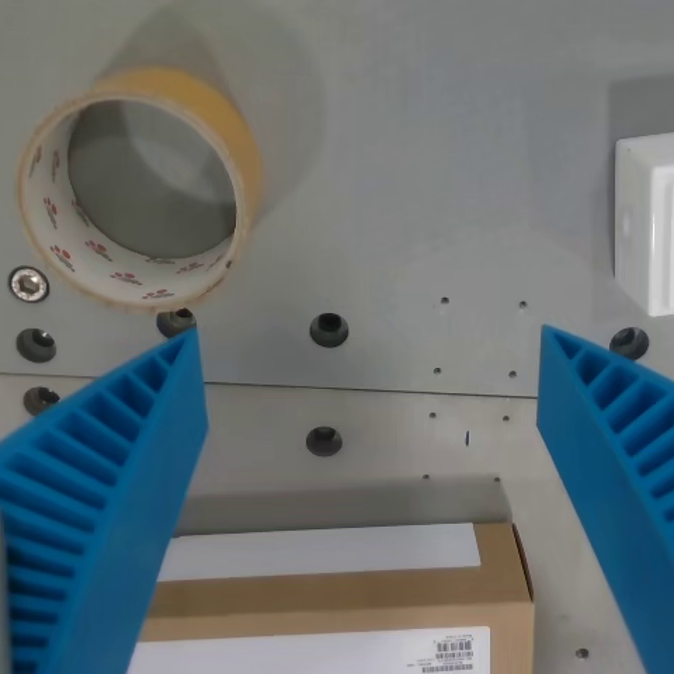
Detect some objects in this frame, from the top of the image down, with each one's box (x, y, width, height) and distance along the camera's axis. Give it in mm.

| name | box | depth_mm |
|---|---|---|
| yellow tape roll | [17, 67, 246, 245] | 339 |
| cardboard box | [129, 524, 405, 150] | 393 |

